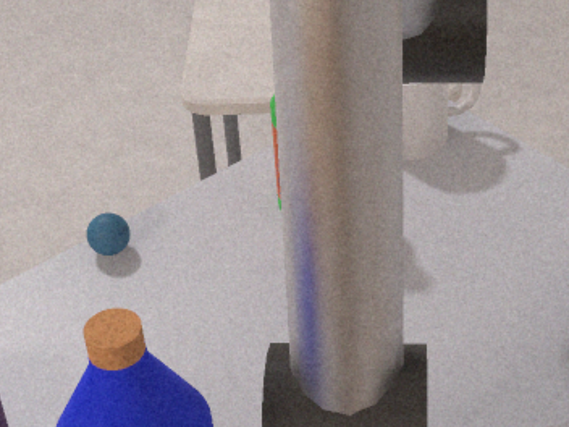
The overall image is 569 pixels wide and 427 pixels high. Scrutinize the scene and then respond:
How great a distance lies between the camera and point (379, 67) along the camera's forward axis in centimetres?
63.1

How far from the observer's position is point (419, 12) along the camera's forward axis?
2.349ft

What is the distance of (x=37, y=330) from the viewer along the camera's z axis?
3.675ft

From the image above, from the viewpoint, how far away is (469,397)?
102.4 cm

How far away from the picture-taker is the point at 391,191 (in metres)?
0.67

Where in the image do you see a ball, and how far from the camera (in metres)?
[109,233], 1.167 metres

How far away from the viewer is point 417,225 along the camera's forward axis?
1199 mm

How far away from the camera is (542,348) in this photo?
106.1cm

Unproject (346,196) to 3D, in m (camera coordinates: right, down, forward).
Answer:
(0.033, -0.009, 0.660)

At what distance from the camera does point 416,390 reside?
0.73 metres
